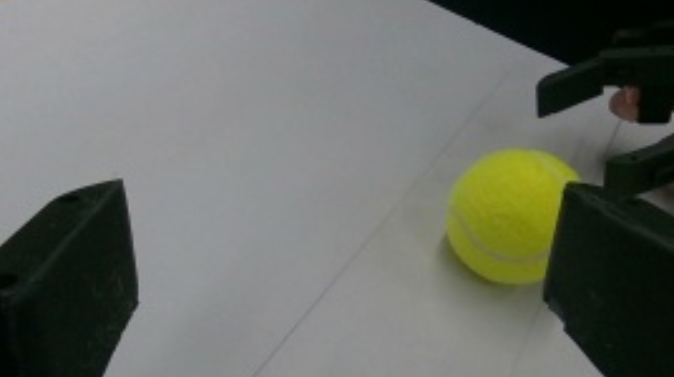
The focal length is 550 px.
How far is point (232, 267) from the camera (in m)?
0.257
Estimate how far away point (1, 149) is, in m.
0.278
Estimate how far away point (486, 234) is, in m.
0.250
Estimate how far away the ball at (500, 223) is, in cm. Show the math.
Real size ≈ 6.4 cm
Endpoints: (482, 278), (526, 150)
Apparent size = √((526 − 482)² + (278 − 150)²) = 135 px
Distance from the camera = focal length × real size ÷ apparent size = 550 × 6.4 ÷ 135 = 26.1 cm
